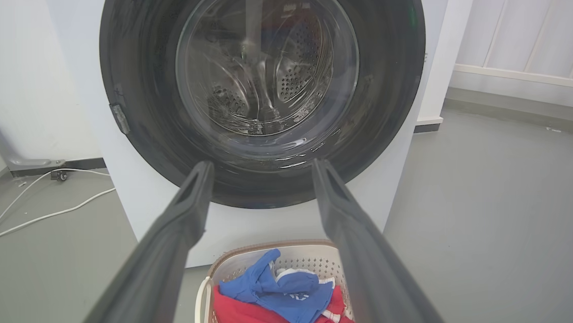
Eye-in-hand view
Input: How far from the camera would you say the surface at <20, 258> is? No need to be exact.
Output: 654 mm
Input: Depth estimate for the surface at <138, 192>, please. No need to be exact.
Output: 468 mm
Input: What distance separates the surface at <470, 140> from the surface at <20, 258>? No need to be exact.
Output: 1779 mm
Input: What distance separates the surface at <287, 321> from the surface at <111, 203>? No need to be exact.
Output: 771 mm
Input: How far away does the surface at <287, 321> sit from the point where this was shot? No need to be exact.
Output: 419 mm
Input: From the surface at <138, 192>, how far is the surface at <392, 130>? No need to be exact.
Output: 490 mm
